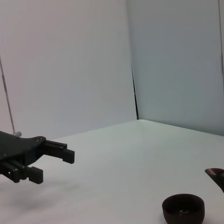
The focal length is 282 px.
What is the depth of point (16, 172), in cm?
38.9
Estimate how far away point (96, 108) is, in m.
0.925
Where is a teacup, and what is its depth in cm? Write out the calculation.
Pixel: (182, 208)
Opposite edges: (162, 208), (204, 208)
Size in the image = 204 - 162 = 42 px
Actual size ≈ 5.1 cm
Distance = focal length * actual size / size in the image = 282 * 5.1 / 42 = 34.2 cm
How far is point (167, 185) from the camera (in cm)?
46.5
